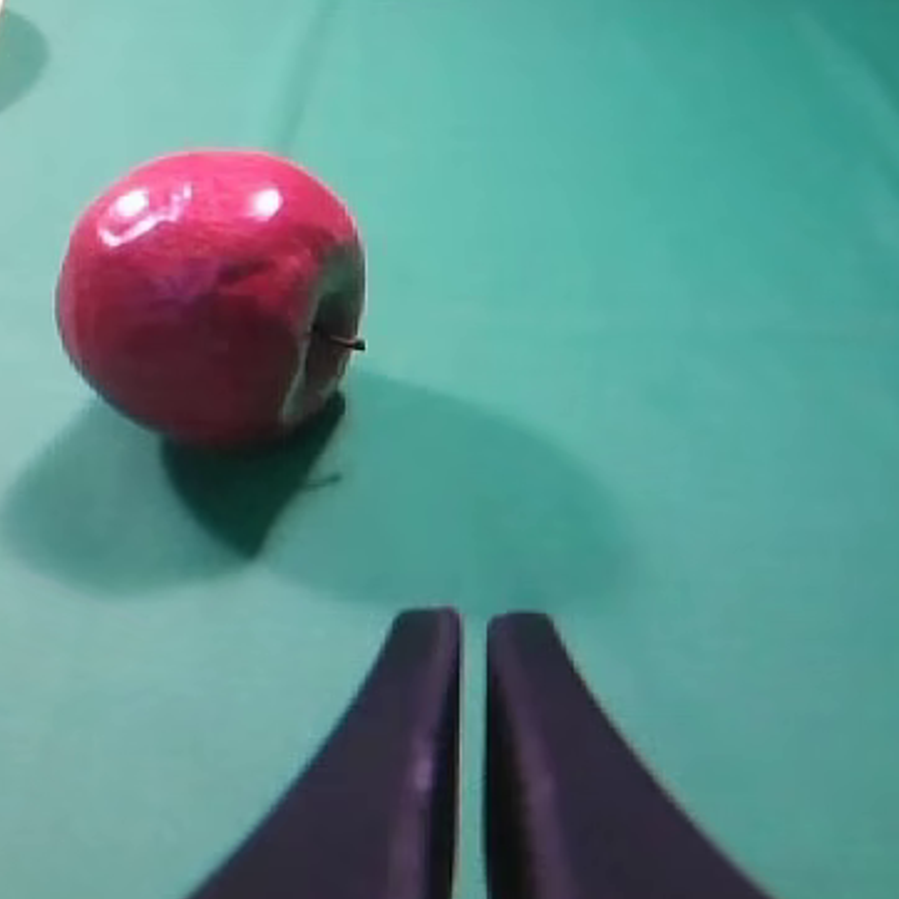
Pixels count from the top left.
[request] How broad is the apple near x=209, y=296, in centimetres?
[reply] 7.9 cm
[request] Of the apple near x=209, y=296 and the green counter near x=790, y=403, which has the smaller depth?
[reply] the apple
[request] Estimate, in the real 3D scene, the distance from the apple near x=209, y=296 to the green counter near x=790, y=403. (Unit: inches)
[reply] 6.9 in
